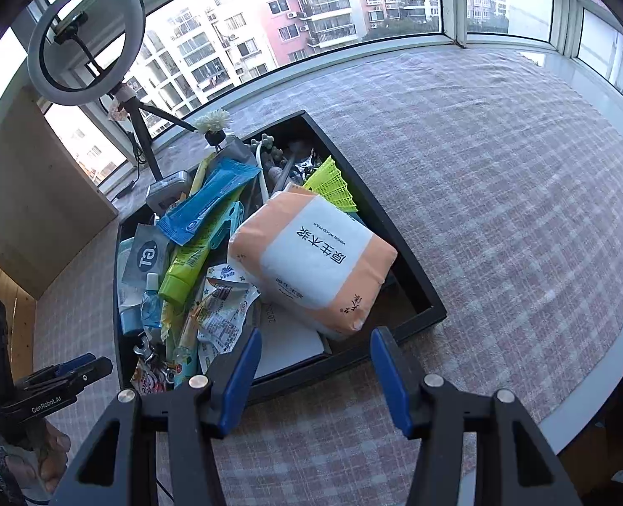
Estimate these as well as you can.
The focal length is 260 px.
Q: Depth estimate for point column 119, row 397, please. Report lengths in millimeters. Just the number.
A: 57
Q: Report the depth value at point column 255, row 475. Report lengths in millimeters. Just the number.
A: 182
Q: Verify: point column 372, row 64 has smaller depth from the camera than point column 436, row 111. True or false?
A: false
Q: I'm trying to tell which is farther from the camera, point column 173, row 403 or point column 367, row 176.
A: point column 367, row 176
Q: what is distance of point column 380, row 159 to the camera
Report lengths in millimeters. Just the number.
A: 312
